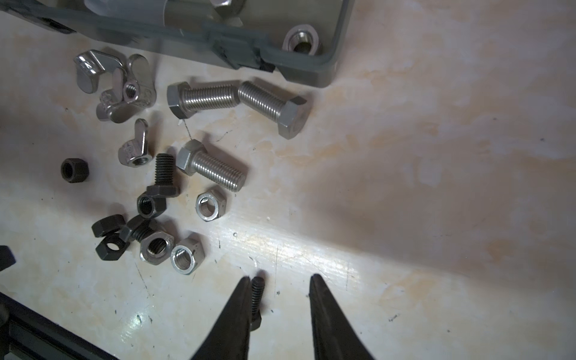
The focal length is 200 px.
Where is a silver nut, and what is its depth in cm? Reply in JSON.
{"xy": [211, 201], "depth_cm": 17.2}
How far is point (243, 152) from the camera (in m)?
0.163
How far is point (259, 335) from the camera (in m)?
0.166
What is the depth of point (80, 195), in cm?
21.4
